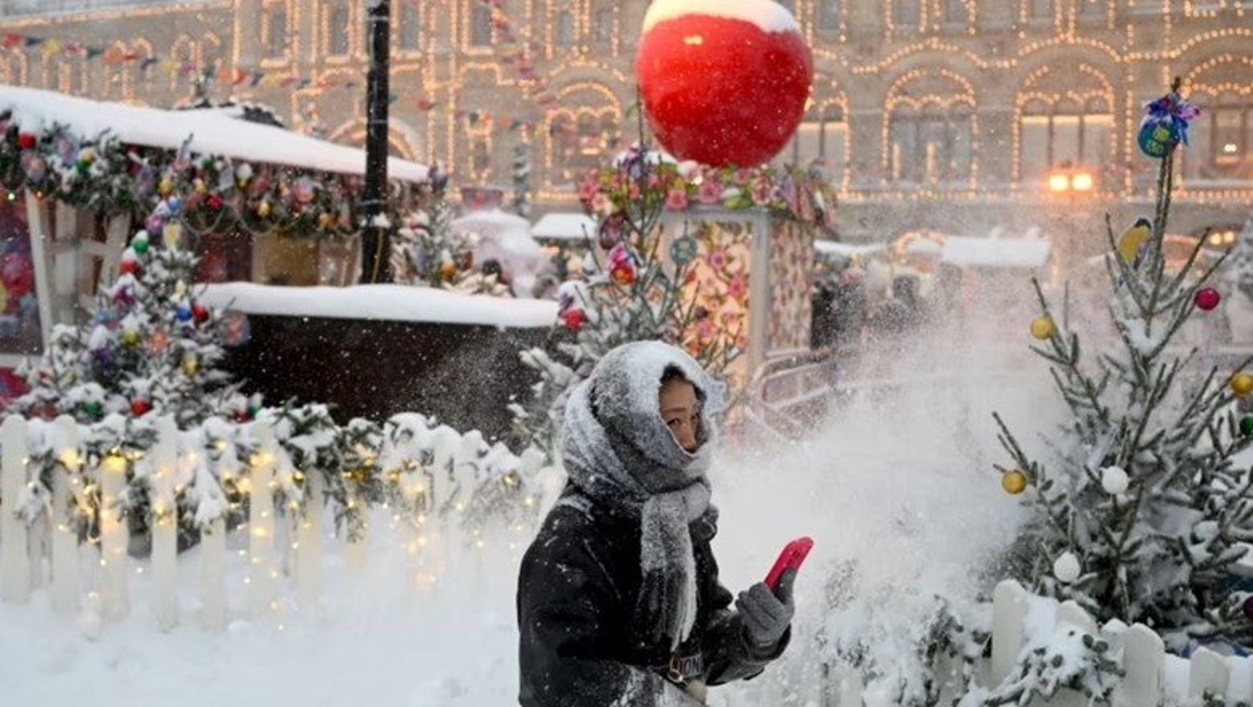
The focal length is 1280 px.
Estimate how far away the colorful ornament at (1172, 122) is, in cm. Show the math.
Opposite edges: (1178, 93), (1152, 158)
True span ≈ 22.9 cm
Apparent span = √((1178 − 1152)² + (158 − 93)²) = 70 px
Distance = focal length × true span ÷ apparent span = 1280 × 22.9 ÷ 70 = 418.7 cm
